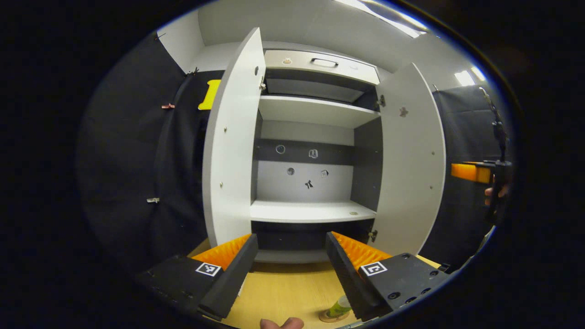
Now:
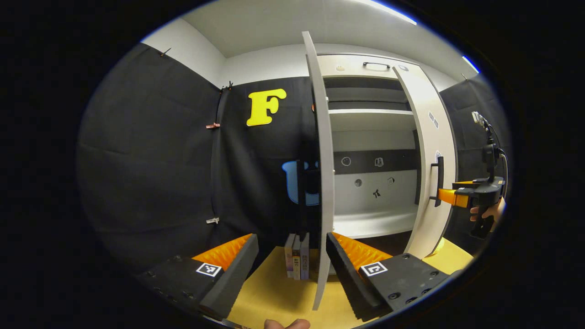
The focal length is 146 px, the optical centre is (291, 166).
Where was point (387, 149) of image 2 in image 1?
[324, 143]
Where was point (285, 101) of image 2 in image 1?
hidden
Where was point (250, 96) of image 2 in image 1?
[209, 82]
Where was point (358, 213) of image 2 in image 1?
[286, 201]
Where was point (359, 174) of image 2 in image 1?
[292, 163]
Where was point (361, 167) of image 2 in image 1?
[295, 156]
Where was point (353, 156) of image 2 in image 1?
[288, 145]
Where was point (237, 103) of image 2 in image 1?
[196, 88]
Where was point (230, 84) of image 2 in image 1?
[196, 70]
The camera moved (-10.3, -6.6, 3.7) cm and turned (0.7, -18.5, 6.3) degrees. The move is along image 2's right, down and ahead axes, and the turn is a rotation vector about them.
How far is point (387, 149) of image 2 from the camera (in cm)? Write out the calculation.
Match in image 1: (324, 143)
Lens distortion: too large to triangulate
Estimated depth ≈ 61.8 cm
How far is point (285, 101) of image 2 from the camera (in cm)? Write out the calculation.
Match in image 1: hidden, so can't triangulate
Estimated depth ≈ 92.4 cm
